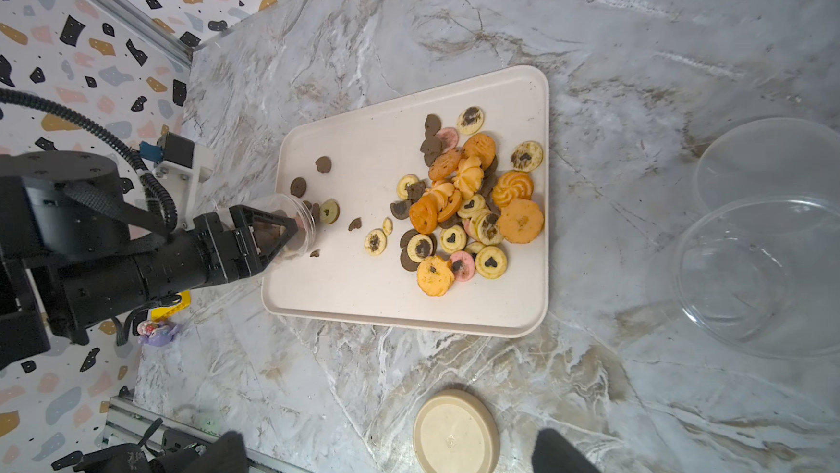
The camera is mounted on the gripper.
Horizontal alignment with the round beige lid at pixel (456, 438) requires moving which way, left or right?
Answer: Right.
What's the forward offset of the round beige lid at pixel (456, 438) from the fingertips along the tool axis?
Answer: 0.142 m.
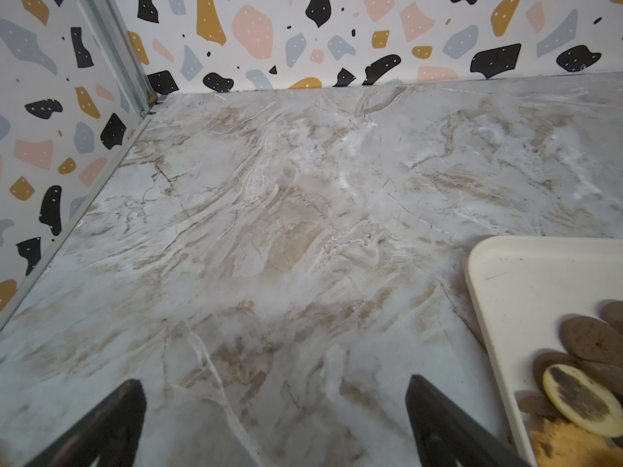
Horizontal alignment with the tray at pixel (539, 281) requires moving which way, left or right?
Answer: Right.
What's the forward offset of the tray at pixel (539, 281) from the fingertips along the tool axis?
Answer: 0.082 m.
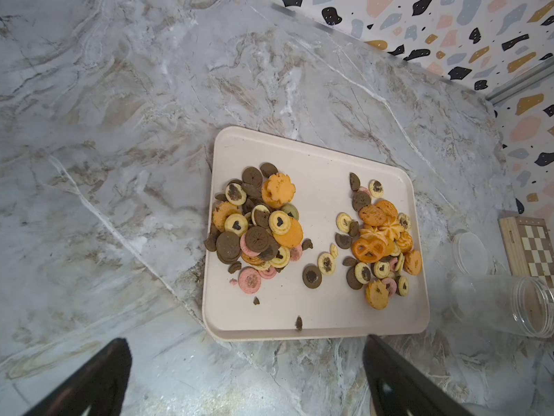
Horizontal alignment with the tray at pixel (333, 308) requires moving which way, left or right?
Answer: Right.
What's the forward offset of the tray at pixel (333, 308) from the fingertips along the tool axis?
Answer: 0.186 m.
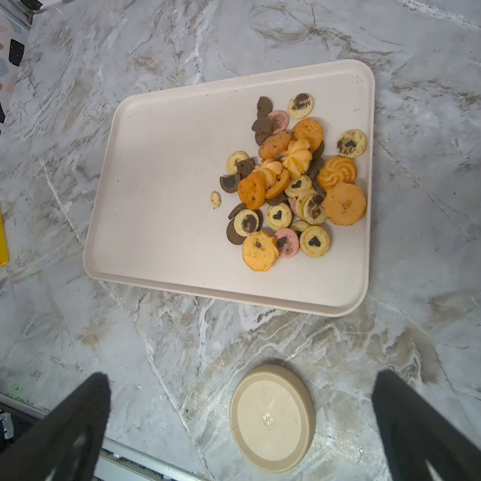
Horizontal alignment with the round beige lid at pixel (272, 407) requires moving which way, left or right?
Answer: Right.
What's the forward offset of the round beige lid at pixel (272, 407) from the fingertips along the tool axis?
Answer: 0.108 m.
